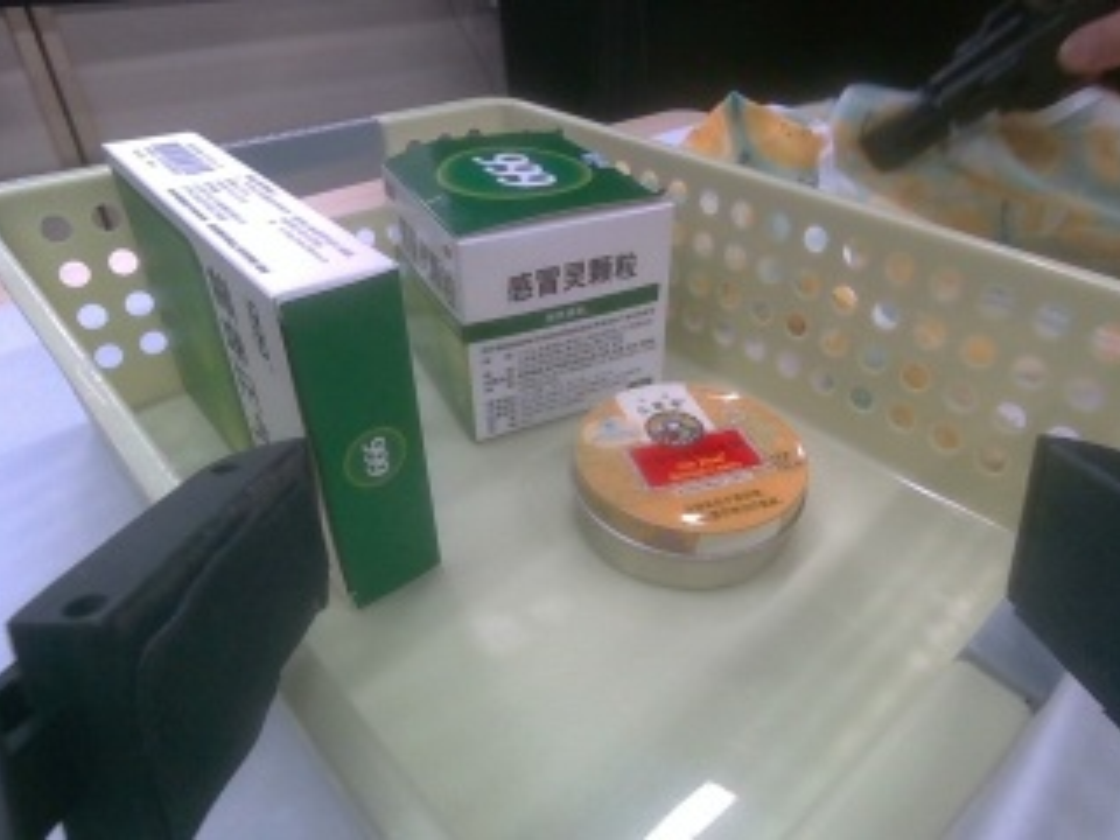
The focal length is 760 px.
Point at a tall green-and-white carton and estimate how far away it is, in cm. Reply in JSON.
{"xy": [285, 351], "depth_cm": 16.1}
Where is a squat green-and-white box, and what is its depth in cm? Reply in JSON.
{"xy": [540, 278], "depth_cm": 24.0}
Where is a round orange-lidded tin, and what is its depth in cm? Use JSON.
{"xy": [691, 481], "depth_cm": 21.7}
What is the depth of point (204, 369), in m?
0.24
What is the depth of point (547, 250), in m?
0.24
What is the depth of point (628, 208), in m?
0.24
